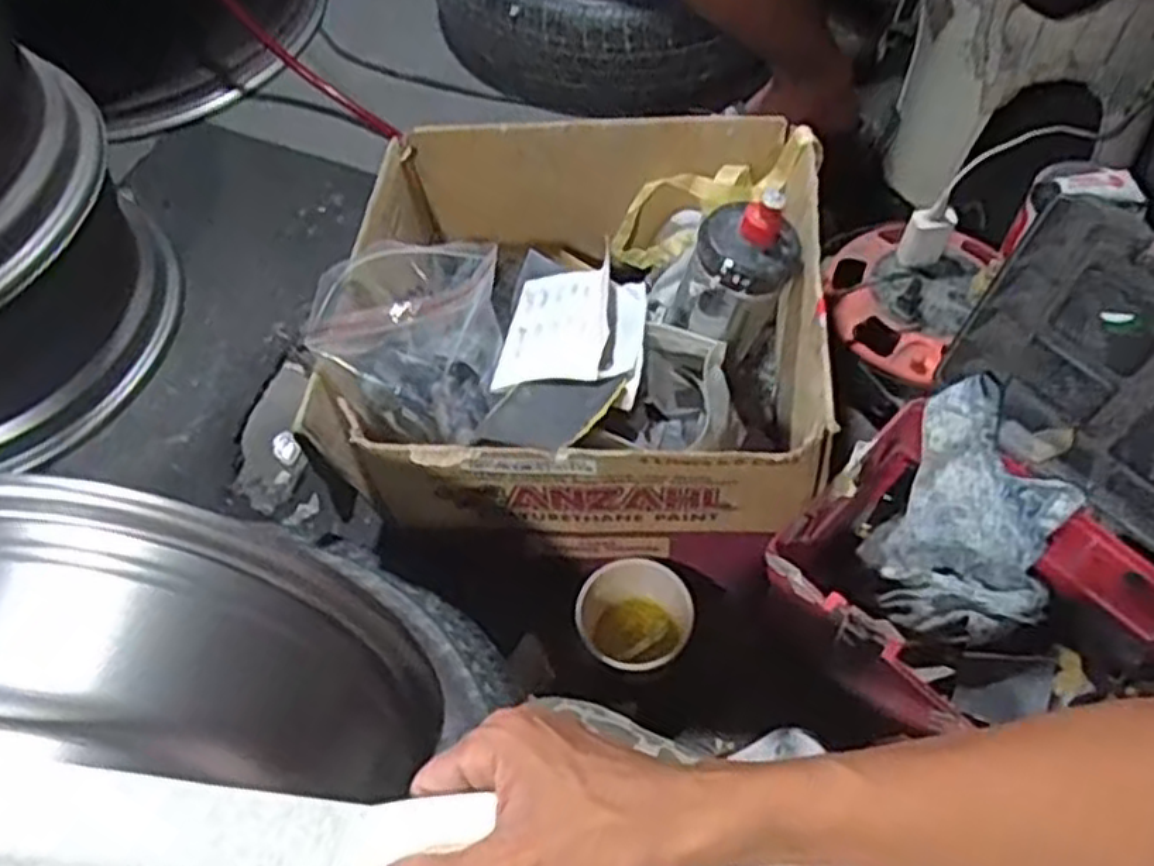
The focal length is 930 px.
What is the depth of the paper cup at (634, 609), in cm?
79.8
